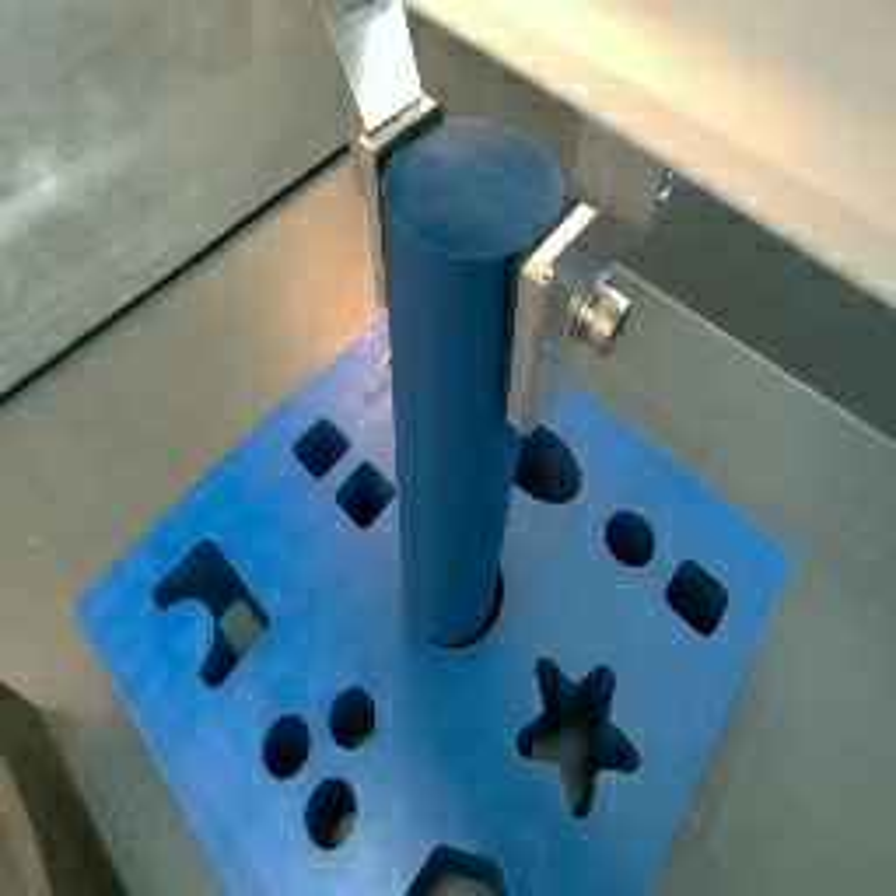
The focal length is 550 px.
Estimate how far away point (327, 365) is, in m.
0.305
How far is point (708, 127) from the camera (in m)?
0.074
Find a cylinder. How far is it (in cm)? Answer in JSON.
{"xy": [463, 201], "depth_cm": 11.0}
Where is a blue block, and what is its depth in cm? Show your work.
Position in the image: (260, 645)
Endpoints: (151, 531), (701, 767)
Apparent size = sqrt((701 - 151)**2 + (767 - 531)**2) = 598 px
Actual size ~ 24.8 cm
Distance from the camera = focal length * actual size / apparent size = 550 * 24.8 / 598 = 22.8 cm
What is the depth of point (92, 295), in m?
0.390
